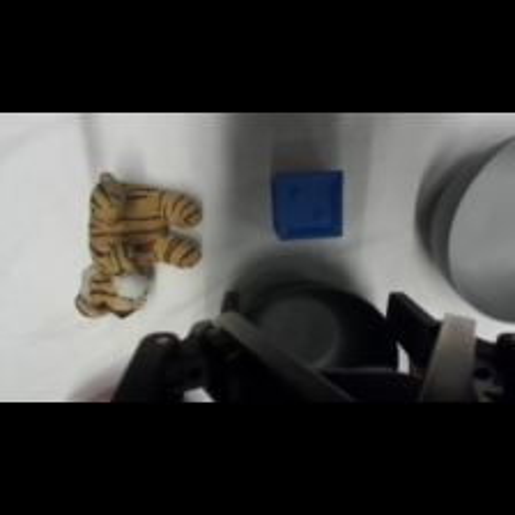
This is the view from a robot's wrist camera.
Question: Teleop here, how wide is the blue cube so I can set the jaws? Report lengths in mm.
Answer: Probably around 56 millimeters.

Question: Can you tell how far the little stripy toy tiger is from the camera? Report lengths in mm.
Answer: That's 239 millimeters.

